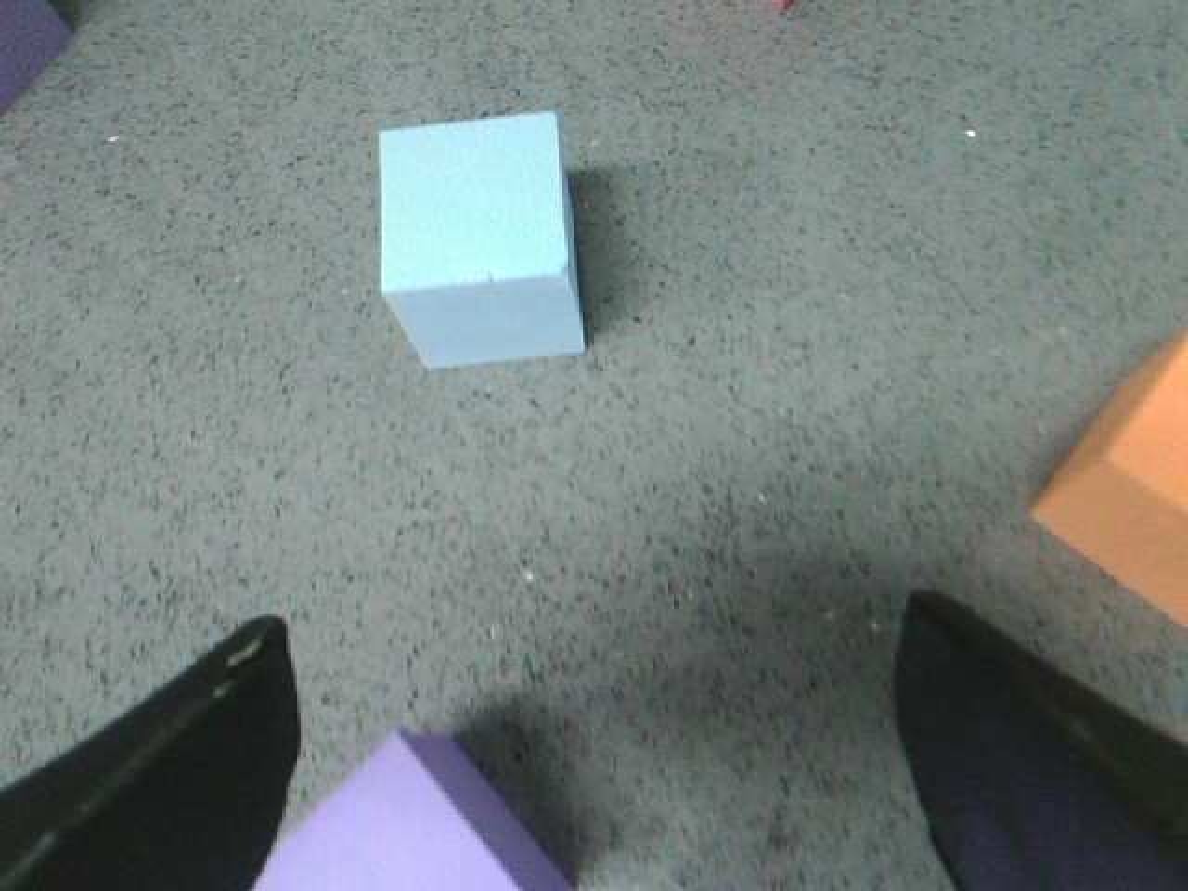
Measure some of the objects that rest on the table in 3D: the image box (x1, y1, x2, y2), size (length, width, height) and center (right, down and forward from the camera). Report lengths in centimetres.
light blue cube: [379, 113, 585, 368]; [6.4, 6.0, 6.0]; [-3.6, -6.8, 32.0] cm

